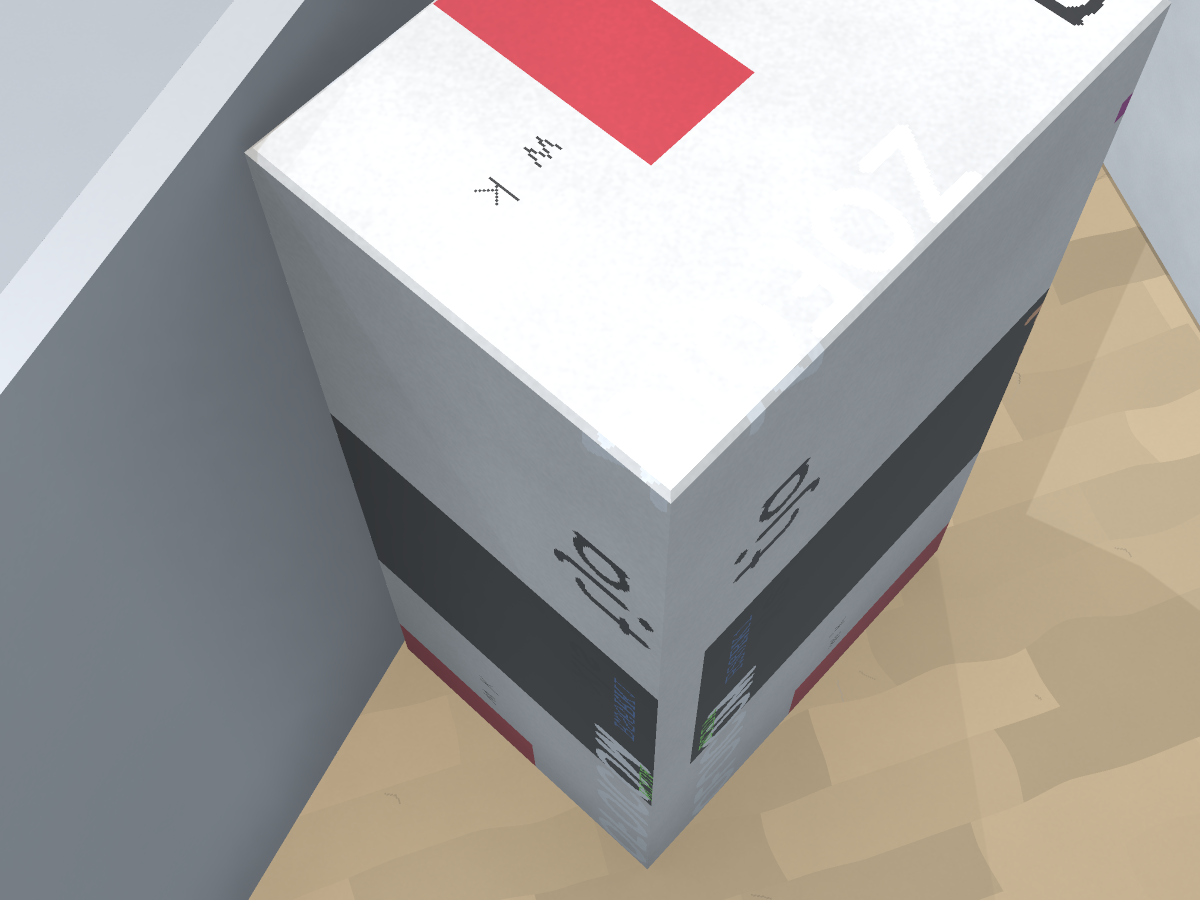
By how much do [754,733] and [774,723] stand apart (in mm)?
13

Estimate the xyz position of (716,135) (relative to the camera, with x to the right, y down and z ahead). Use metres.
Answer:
(0.013, -0.035, 0.188)

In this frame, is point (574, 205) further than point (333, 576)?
No

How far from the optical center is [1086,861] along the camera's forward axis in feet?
1.029

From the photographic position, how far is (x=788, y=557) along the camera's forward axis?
230 millimetres

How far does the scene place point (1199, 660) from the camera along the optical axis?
0.331 m

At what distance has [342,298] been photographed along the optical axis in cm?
20.0

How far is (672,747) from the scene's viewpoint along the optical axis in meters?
0.254

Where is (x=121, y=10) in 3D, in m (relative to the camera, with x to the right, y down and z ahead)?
(-0.117, -0.107, 0.406)

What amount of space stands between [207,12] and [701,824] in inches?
9.02

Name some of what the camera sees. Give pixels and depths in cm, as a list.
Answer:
- box (678, 337): 17.6 cm

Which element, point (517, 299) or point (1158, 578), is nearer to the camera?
point (517, 299)

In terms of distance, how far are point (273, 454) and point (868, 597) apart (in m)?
0.125

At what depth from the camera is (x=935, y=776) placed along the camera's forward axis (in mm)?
321

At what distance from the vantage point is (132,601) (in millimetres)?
214

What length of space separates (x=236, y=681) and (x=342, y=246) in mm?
98

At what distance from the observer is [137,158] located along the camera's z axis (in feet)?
0.590

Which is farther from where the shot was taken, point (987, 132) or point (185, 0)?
point (185, 0)
